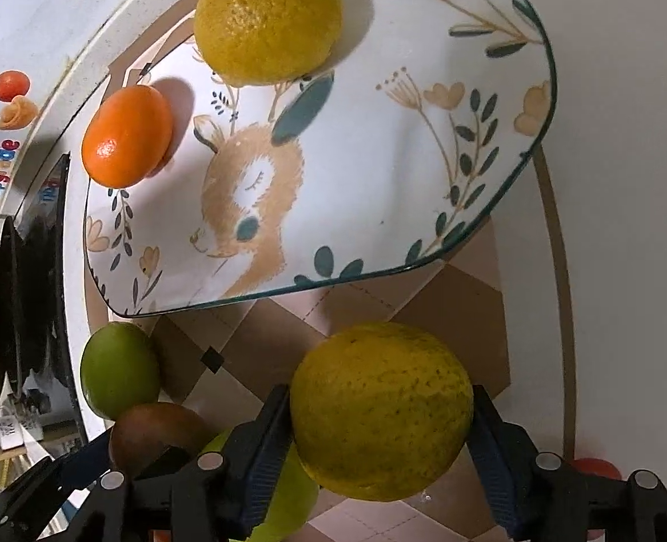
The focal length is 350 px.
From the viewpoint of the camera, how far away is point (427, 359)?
3.53 inches

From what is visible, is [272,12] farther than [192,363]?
No

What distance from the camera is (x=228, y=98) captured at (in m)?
0.171

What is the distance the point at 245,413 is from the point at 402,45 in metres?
0.188

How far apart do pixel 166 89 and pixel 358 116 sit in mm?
141

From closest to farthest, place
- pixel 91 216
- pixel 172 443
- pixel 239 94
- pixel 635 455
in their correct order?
pixel 635 455 → pixel 172 443 → pixel 239 94 → pixel 91 216

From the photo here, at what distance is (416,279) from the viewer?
0.422 feet

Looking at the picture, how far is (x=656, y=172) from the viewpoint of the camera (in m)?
0.085

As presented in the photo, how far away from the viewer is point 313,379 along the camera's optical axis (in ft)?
0.313

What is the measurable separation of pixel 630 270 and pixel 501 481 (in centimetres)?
8.6

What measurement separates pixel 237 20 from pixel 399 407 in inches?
5.35

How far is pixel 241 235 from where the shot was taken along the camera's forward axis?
0.158m

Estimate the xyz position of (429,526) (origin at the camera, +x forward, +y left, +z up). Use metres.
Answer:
(0.121, -0.039, -0.112)

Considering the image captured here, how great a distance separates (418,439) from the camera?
0.078m

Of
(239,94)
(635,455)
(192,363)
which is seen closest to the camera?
(635,455)

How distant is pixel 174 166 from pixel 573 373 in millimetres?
224

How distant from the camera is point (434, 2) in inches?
4.42

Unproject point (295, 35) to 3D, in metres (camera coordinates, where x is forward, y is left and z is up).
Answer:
(0.105, 0.016, 0.084)

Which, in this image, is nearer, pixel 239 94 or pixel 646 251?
pixel 646 251

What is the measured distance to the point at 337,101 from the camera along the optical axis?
13.9cm

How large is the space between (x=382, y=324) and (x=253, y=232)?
0.078m

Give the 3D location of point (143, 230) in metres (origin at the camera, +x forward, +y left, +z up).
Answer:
(0.202, 0.122, 0.027)

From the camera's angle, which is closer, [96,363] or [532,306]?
[532,306]
